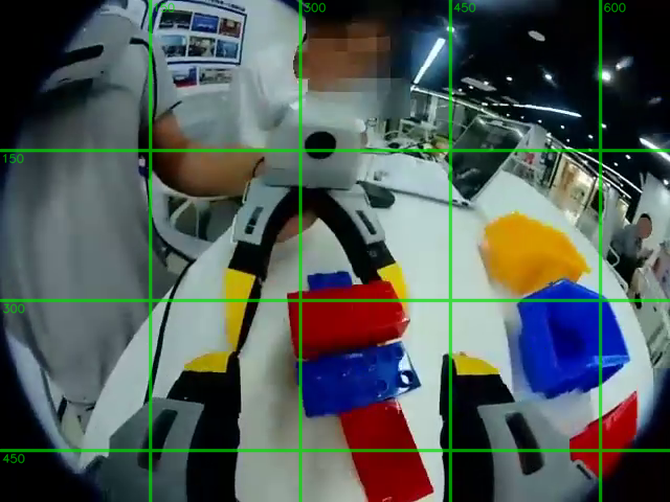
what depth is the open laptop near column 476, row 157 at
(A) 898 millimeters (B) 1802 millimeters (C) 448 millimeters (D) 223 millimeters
C
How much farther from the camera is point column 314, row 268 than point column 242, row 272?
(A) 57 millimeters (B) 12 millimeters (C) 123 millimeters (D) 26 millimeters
C
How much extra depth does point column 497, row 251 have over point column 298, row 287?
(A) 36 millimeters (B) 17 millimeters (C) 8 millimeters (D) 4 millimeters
A
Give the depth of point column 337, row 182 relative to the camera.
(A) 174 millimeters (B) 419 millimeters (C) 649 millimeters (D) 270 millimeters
A
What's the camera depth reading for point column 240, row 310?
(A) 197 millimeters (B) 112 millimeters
B
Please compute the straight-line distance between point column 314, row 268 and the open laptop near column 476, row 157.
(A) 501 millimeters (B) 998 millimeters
A
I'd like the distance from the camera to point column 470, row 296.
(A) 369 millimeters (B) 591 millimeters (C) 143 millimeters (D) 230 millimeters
D
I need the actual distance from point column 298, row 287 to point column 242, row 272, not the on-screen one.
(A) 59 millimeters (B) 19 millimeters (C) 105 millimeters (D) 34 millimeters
C
